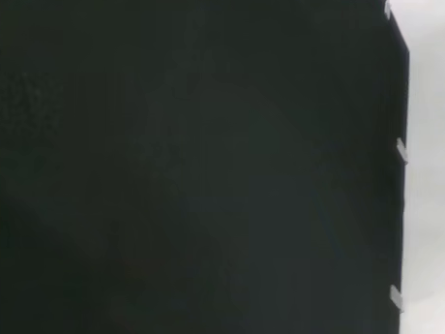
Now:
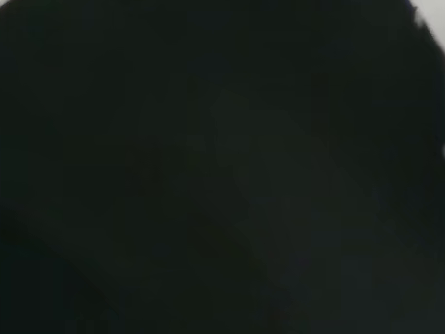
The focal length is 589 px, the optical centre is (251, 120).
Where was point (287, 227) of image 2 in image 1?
[240, 202]
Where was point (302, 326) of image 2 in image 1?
[244, 305]
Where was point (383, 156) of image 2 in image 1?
[340, 142]
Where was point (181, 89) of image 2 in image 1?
[146, 41]
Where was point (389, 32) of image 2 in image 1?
[358, 18]
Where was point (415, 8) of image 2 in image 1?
out of view
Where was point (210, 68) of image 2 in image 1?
[179, 24]
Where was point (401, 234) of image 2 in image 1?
[348, 222]
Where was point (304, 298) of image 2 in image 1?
[249, 277]
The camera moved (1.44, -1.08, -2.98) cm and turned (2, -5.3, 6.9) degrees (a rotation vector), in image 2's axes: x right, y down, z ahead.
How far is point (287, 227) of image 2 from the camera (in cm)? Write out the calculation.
Match in image 1: (240, 202)
Lens distortion: small
Corrected for the turn = (240, 202) rotated by (-2, 5.3, -6.9) degrees = (306, 221)
Shift in x = 306 - 287 = 19 px
Pixels from centre = 306 - 251 = 55 px
Depth = (focal length × move right - pixels from centre × move ahead) / shift = (589 × 1.44 - 55 × (-2.98)) / 19 = (848.16 - (-163.9)) / 19 = 1012.06 / 19 = 53.3 cm
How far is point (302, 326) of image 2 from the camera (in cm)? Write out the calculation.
Match in image 1: (244, 305)
Lens distortion: small
Corrected for the turn = (244, 305) rotated by (-2, 5.3, -6.9) degrees = (323, 325)
Shift in x = 323 - 302 = 21 px
Pixels from centre = 323 - 251 = 72 px
Depth = (focal length × move right - pixels from centre × move ahead) / shift = (589 × 1.44 - 72 × (-2.98)) / 21 = (848.16 - (-214.56)) / 21 = 1062.72 / 21 = 50.6 cm
